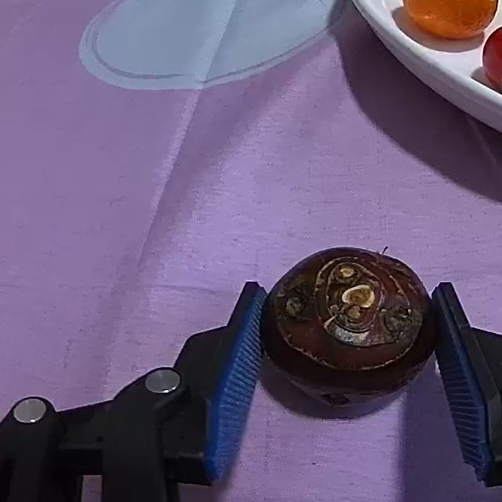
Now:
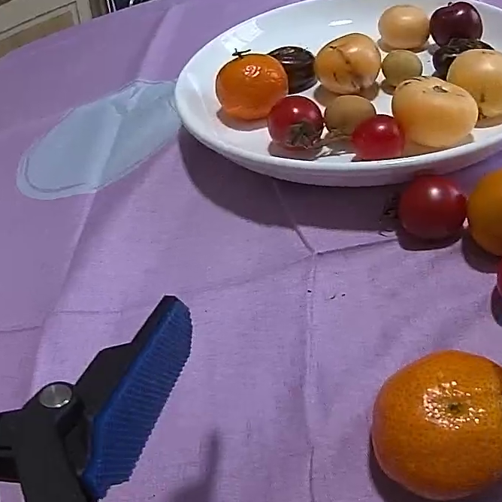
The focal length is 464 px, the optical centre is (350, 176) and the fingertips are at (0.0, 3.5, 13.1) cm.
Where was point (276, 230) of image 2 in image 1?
[492, 207]
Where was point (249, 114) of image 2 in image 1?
[442, 29]
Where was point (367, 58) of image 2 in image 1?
out of view
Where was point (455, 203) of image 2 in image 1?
out of view
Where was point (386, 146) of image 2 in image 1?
out of view
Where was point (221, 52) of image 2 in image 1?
out of view
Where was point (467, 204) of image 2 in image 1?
out of view
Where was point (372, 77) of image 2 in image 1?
out of view
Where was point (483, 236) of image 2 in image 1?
out of view
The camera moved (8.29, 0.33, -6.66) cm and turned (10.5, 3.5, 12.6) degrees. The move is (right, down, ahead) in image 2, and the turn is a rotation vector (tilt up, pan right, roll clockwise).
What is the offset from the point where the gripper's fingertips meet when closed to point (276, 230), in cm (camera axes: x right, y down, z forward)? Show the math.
Match in image 1: (492, 207)
Lens distortion: small
Without the rotation = (492, 207) rotated by (-10.5, -3.5, -12.6) degrees = (477, 263)
Disparity in x = 477 − 276 = 201 px
Pixels from centre = 477 − 350 = 127 px
Depth = (focal length × move right − pixels from centre × move ahead) ÷ disparity = (464 × 8.29 − 127 × (-6.66)) ÷ 201 = (3846.56 − (-845.82)) ÷ 201 = 4692.38 ÷ 201 = 23.3 cm
Right of the camera = (x − centre x) × depth ÷ focal length = (276 − 350) × 23.3 ÷ 464 = -3.7 cm
Down from the camera = (y − centre y) × depth ÷ focal length = (230 − 176) × 23.3 ÷ 464 = 2.7 cm
Offset = (right, down, depth) − fingertips = (-3.7, 2.7, 23.3) − (0.0, 3.5, 13.1) = (-3.7, -0.8, 10.2) cm
Between the fingers? no
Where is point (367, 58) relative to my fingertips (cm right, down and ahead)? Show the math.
Match in image 1: out of view, so can't triangulate
Depth by eye ≈ 28.5 cm
Right of the camera ≈ 1.1 cm
Down from the camera ≈ -7.4 cm
Offset = (right, down, depth) − fingertips = (1.1, -7.4, 28.5) − (0.0, 3.5, 13.1) = (1.1, -10.9, 15.4) cm
Between the fingers? no
